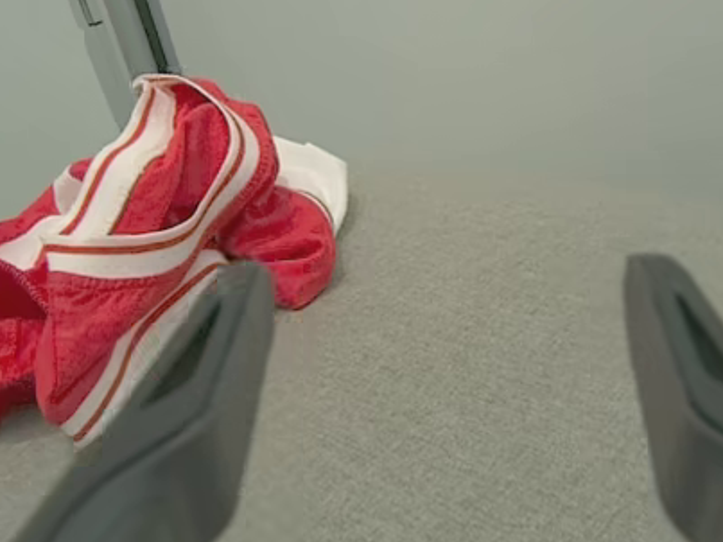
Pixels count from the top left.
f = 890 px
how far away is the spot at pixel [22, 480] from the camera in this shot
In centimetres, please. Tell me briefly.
I'd estimate 39.2 cm.

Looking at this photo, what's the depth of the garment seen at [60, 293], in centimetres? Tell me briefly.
Approximately 37.2 cm.

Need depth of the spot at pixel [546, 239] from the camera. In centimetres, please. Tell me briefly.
Maybe 46.3 cm.

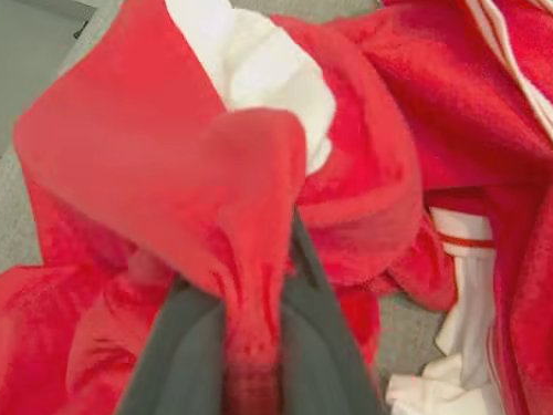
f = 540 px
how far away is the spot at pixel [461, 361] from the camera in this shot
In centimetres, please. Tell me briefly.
I'd estimate 22.7 cm.

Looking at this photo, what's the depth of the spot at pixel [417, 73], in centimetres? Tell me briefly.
Approximately 19.2 cm.

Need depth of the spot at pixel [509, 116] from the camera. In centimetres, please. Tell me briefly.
Maybe 17.7 cm.

